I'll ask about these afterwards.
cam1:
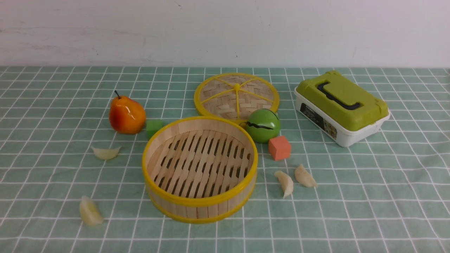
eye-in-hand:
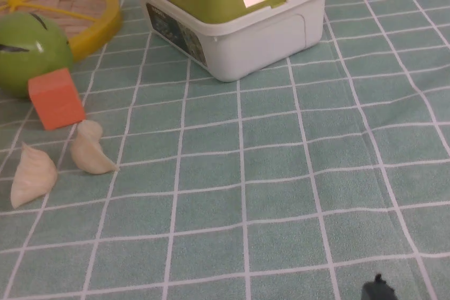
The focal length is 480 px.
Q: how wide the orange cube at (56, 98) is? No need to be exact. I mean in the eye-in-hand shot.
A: 37 mm
